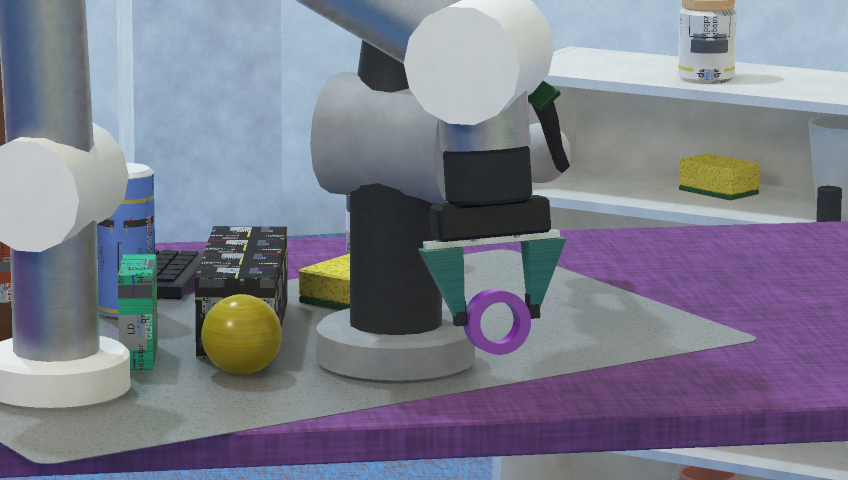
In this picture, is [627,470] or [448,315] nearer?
[448,315]

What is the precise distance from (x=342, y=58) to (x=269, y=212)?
131.0cm

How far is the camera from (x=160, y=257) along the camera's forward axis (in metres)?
2.772

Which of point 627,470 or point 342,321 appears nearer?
point 342,321

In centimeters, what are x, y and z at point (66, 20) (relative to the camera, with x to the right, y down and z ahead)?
(-28.0, -17.2, 229.5)

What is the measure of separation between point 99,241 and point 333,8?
18.42 inches

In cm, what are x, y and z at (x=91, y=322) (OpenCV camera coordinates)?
(-26.8, 6.7, 236.1)

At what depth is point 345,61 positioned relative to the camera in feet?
20.005

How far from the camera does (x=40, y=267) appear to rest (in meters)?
2.331

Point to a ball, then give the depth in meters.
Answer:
(241, 334), 2.405 meters

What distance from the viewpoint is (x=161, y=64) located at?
4745 mm

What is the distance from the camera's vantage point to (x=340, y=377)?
95.89 inches

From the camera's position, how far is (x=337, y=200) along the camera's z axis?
6.160 meters

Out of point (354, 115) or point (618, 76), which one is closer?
point (354, 115)

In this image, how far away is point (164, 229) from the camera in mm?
4808

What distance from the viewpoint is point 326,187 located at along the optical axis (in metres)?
2.435

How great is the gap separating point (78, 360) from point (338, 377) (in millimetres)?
223

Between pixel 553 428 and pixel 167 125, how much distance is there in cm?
252.1
